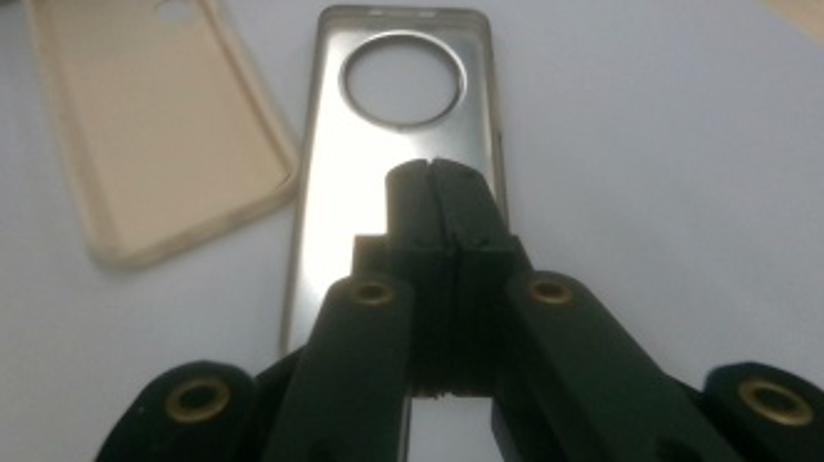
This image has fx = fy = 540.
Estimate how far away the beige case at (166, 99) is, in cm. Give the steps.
Real size: about 8.4 cm
Opposite edges: (58, 132), (253, 73)
Size in the image = sqrt((253 - 58)^2 + (132 - 73)^2) = 204 px
Depth = focal length * real size / size in the image = 540 * 8.4 / 204 = 22.2 cm
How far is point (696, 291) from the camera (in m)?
0.196
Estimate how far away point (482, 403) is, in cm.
17.4
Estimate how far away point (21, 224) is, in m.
0.203
